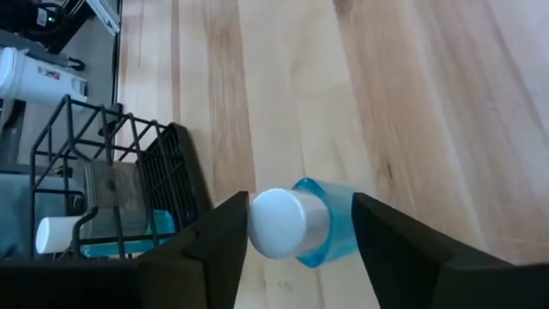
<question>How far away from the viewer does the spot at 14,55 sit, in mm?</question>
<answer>2216 mm</answer>
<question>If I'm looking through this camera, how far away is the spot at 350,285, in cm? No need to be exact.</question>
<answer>16 cm</answer>
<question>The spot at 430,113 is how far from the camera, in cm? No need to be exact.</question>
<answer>15 cm</answer>
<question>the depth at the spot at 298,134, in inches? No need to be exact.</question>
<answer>8 in</answer>
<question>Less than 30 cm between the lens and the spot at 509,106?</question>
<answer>yes</answer>
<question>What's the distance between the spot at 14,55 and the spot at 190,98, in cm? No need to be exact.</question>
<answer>288 cm</answer>
